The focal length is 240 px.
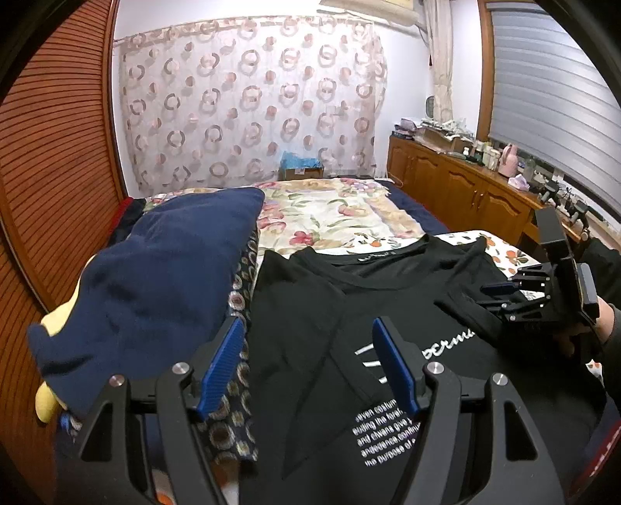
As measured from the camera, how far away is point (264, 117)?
5.438 feet

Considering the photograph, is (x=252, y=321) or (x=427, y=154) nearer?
(x=252, y=321)

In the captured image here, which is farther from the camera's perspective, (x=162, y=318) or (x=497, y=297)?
(x=497, y=297)

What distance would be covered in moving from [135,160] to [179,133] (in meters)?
0.473

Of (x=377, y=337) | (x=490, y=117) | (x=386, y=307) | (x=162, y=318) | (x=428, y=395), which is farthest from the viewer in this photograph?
(x=490, y=117)

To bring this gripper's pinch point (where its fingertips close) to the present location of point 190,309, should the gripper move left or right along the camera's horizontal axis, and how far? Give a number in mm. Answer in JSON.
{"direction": "left", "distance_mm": 74}

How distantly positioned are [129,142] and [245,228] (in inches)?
81.85

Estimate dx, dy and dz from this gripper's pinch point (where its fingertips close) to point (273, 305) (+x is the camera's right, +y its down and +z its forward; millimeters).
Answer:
(-32, 11, 92)

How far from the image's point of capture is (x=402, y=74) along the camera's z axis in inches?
63.15

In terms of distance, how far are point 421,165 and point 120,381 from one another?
2.079 m

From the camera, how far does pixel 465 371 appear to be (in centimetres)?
17.7

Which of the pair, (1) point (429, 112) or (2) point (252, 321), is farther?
(1) point (429, 112)

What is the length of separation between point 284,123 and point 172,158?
3.209 ft

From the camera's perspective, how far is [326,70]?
1.502m

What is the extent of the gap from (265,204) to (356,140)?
128.3 cm

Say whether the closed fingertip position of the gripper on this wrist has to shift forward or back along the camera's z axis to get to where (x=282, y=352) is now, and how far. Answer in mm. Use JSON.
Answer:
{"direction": "forward", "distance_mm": 53}

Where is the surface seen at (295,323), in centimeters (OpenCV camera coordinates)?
(-1.1, 5.9, 21.0)

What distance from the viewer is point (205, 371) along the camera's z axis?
7.2 cm

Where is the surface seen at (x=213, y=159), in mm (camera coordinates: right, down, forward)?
(-779, -811, 1730)

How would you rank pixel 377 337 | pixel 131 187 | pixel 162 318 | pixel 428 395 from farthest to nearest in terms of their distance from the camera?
pixel 131 187 > pixel 162 318 > pixel 377 337 > pixel 428 395

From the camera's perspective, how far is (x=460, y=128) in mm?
1412

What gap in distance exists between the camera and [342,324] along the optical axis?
225 millimetres

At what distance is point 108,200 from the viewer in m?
0.737

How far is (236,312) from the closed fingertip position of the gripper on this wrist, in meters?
0.051

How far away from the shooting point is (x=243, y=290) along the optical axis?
0.166 m

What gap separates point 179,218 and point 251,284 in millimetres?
87

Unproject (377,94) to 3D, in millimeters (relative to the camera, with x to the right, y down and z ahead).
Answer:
(616, -1448, 1684)
